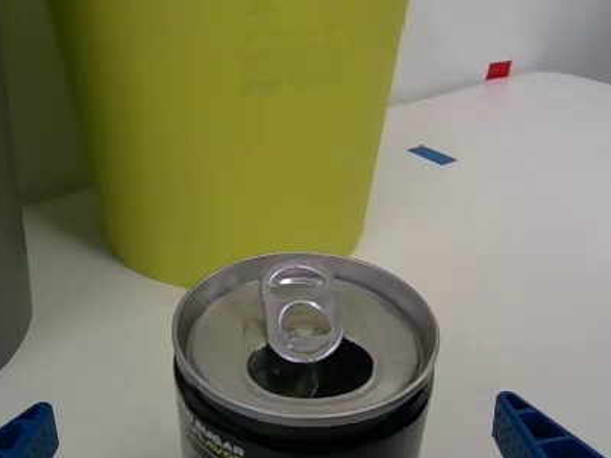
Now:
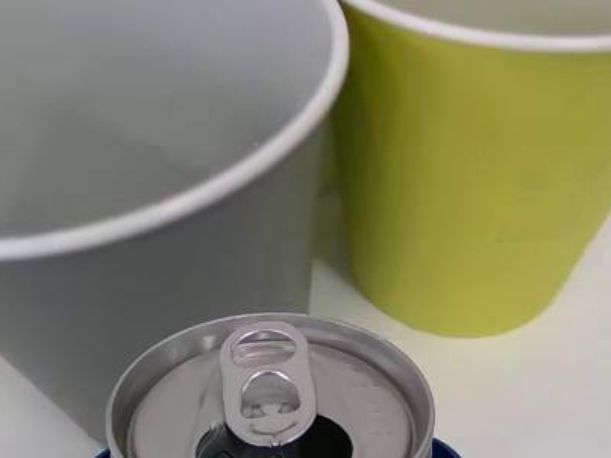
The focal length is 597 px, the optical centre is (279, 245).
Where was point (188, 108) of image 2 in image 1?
out of view
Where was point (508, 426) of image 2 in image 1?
hidden
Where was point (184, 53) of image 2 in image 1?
out of view
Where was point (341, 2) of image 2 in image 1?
out of view
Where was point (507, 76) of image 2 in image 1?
out of view
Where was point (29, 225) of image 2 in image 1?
out of view
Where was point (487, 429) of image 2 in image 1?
hidden
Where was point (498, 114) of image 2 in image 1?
out of view
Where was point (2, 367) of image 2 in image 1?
out of view
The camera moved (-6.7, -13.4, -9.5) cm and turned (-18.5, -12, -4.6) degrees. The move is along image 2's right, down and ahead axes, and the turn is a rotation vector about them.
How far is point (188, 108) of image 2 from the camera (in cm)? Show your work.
Match in image 1: out of view, so can't triangulate
Depth ~ 35.0 cm
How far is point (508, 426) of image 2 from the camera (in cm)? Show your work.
Match in image 1: hidden, so can't triangulate
Depth ~ 35.0 cm
